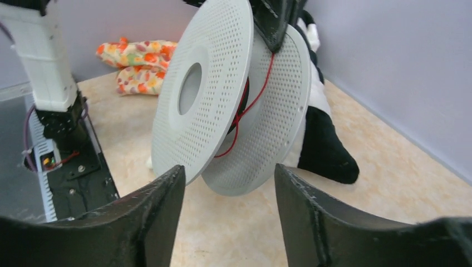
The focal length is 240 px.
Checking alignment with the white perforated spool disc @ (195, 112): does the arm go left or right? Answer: left
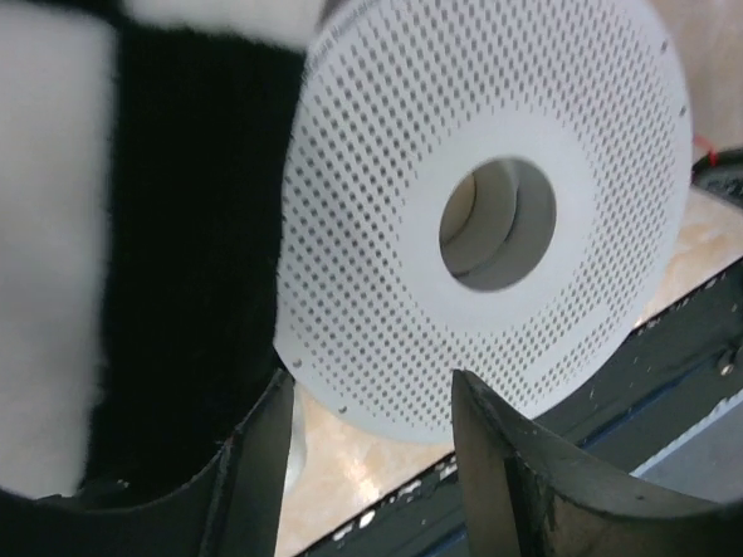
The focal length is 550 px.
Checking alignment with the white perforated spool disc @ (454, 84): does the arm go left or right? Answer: right
